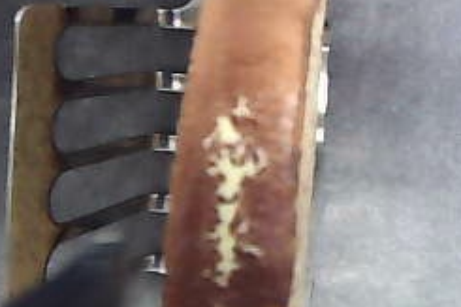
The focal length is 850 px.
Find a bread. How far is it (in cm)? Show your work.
Pixel: (236, 236)
Opposite edges: (163, 244), (306, 254)
Apparent span = sqrt((306 - 163)^2 + (254 - 244)^2) = 143 px
Physical span ≈ 1.9 cm
Distance from the camera = focal length * physical span / apparent span = 850 * 1.9 / 143 = 11.3 cm
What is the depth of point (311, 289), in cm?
26.0
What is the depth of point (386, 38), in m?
0.247
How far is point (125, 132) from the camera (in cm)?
26.4
